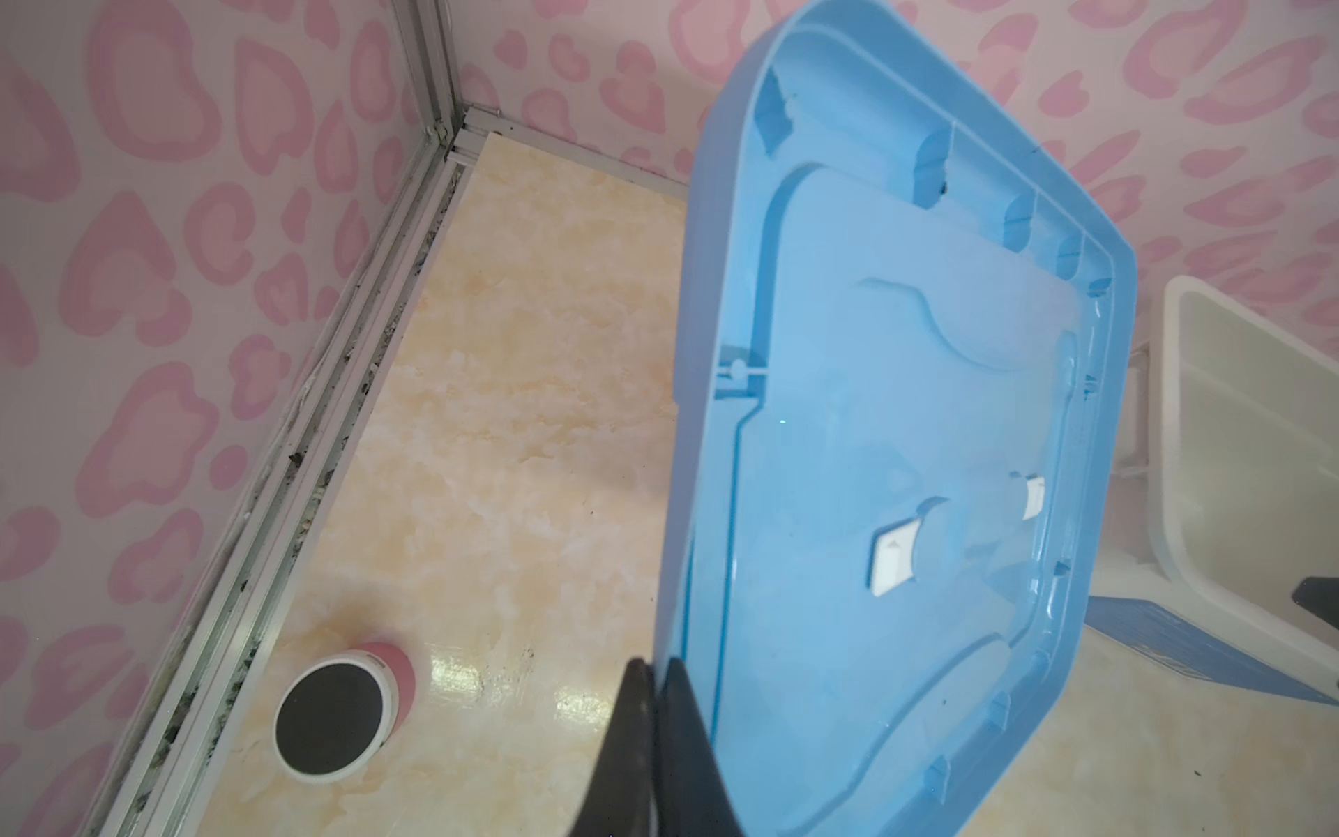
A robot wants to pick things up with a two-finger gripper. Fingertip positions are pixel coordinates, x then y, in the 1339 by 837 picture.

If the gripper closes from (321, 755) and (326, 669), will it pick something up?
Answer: No

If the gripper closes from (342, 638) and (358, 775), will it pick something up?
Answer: Yes

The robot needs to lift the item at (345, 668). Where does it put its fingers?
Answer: [[326, 640], [381, 770]]

